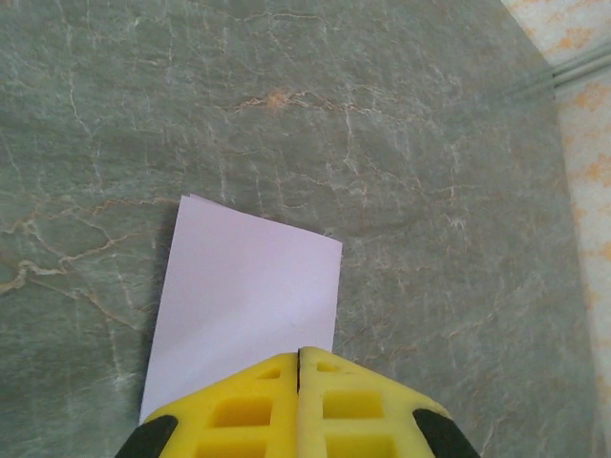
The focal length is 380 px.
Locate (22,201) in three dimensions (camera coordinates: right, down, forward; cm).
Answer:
(-10.1, -1.0, 13.4)

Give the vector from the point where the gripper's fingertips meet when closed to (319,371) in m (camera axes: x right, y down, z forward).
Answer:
(0.003, -0.005, -0.016)

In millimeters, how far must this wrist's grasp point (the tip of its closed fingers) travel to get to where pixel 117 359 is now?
90

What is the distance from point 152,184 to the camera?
0.166 metres

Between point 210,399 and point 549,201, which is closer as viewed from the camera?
point 210,399

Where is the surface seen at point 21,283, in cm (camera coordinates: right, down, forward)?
(-9.8, 1.9, 13.0)

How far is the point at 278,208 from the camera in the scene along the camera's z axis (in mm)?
208

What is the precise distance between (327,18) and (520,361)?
361 mm

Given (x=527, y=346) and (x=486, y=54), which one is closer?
(x=527, y=346)

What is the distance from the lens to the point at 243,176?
7.78 inches

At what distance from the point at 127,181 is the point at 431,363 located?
23.8 cm

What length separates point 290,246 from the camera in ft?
0.679

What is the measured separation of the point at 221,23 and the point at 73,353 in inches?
7.01

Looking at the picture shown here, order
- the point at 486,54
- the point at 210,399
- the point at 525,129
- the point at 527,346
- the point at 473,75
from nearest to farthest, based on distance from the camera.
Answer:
the point at 210,399
the point at 527,346
the point at 473,75
the point at 486,54
the point at 525,129

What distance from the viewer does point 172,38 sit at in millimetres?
184

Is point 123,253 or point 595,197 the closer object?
point 123,253

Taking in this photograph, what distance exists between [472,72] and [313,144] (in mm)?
288

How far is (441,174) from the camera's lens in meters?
0.333

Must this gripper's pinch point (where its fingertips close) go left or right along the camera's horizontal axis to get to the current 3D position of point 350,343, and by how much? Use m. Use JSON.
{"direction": "right", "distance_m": 0.029}

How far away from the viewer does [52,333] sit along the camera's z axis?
133mm

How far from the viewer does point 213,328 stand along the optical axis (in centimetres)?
17.1

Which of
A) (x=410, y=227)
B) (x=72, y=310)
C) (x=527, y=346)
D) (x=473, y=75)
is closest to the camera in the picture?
(x=72, y=310)

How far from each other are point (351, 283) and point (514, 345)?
236mm

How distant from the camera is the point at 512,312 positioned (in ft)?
1.238

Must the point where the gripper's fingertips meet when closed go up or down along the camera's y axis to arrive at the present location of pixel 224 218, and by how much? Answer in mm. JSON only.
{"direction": "up", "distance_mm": 40}

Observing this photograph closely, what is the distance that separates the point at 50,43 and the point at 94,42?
0.017 meters

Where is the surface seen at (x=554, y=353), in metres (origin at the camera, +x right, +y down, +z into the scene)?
(0.293, 0.143, 0.430)
